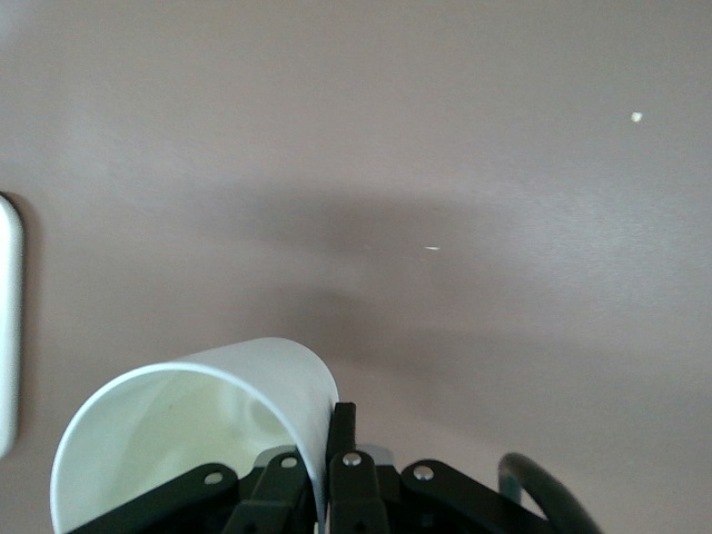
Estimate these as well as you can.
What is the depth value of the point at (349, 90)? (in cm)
Roughly 25.8 cm from the viewpoint.
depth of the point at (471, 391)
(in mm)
It's about 255 mm away.
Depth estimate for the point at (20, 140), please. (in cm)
Estimated at 31.9 cm.
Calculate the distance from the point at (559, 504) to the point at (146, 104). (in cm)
My estimate is 31.9 cm.
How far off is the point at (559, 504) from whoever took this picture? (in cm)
Its depth is about 9.1 cm.
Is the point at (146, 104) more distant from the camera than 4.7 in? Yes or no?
yes
